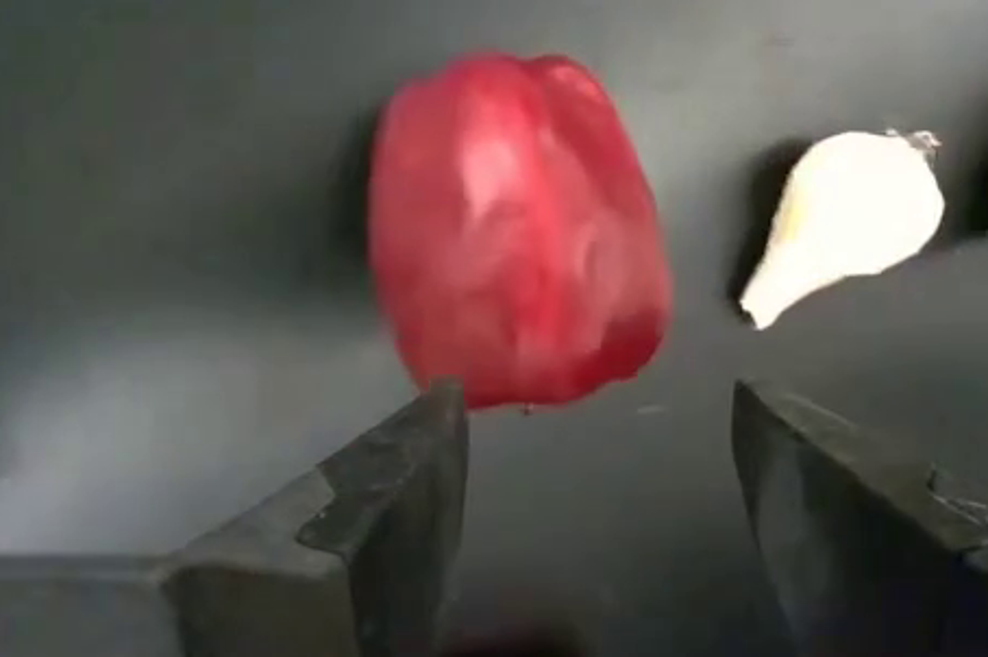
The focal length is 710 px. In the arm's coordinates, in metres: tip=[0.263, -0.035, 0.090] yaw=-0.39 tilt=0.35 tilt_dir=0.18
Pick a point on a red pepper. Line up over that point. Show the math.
Red pepper: pixel (516, 242)
Where the gripper would land: (542, 355)
Error right in the image: about -0.004 m
Error up in the image: about 0.022 m
Image right, in the arm's axes = (cos(yaw), sin(yaw)) = (cos(-0.39), sin(-0.39)) = (0.925, -0.380)
Image up, in the arm's axes = (-sin(yaw), cos(yaw)) = (0.380, 0.925)
Move = error right * image right + error up * image up = -0.004 * (0.925, -0.380) + 0.022 * (0.380, 0.925) = (0.005, 0.022) m
New position = tip + move = (0.263, -0.035) + (0.005, 0.022) = (0.268, -0.013) m
Length of the move = sqrt(0.005^2 + 0.022^2) = 0.023 m
Lined up already (within 0.02 m)? 0.023 >= 0.02, so no
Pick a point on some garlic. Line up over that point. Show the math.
Garlic: pixel (860, 212)
Where the gripper would land: (542, 355)
Error right in the image: about 0.101 m
Error up in the image: about 0.024 m
Image right, in the arm's axes = (cos(yaw), sin(yaw)) = (cos(-0.39), sin(-0.39)) = (0.925, -0.380)
Image up, in the arm's axes = (-sin(yaw), cos(yaw)) = (0.380, 0.925)
Move = error right * image right + error up * image up = 0.101 * (0.925, -0.380) + 0.024 * (0.380, 0.925) = (0.103, -0.016) m
New position = tip + move = (0.263, -0.035) + (0.103, -0.016) = (0.366, -0.051) m
Length of the move = sqrt(0.103^2 + (-0.016)^2) = 0.104 m
Lined up already (within 0.02 m)? 0.104 >= 0.02, so no
